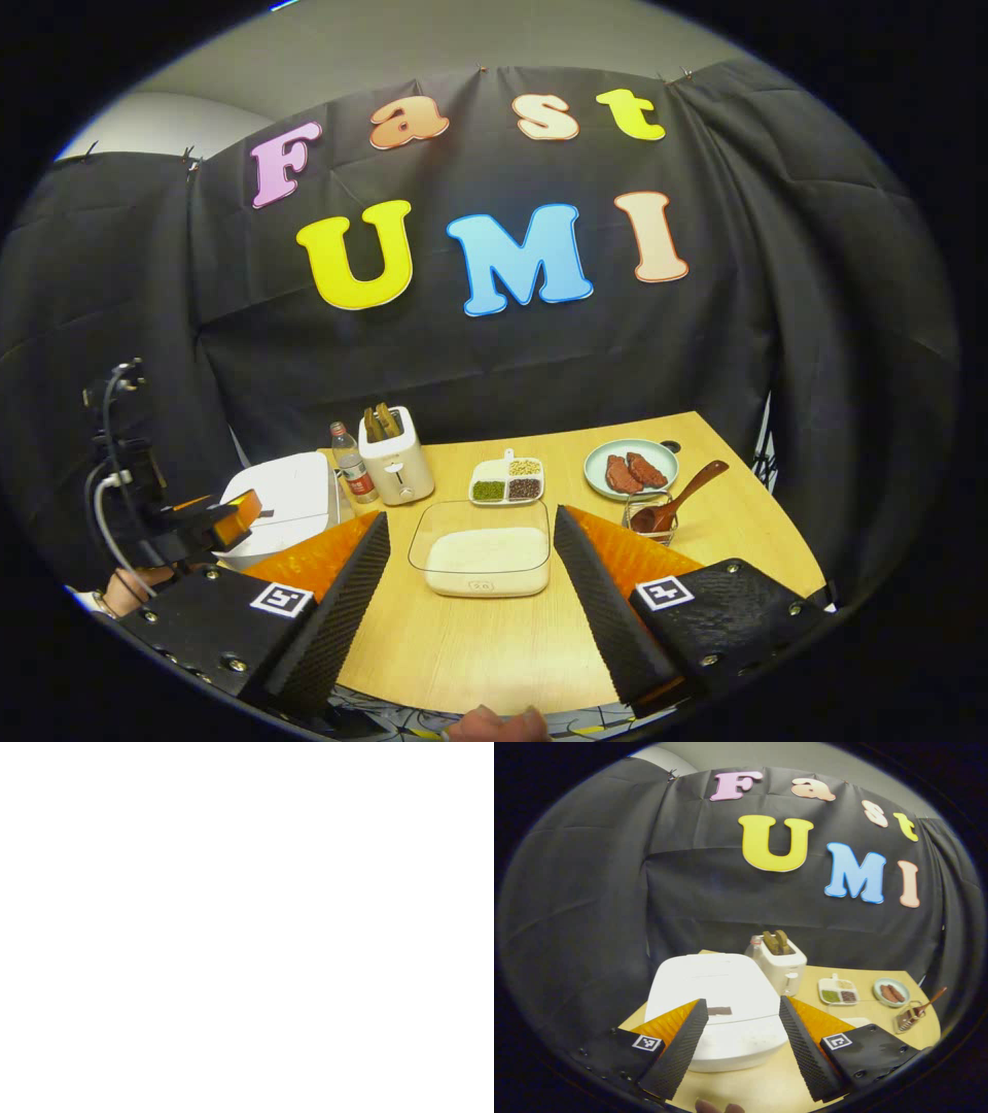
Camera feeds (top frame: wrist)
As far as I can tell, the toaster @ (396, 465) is 0.606 m from the camera.
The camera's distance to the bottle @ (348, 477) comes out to 0.628 m.
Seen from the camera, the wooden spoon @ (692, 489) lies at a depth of 0.365 m.
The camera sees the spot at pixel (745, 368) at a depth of 0.804 m.
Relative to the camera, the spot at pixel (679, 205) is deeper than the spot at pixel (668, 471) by 0.159 m.
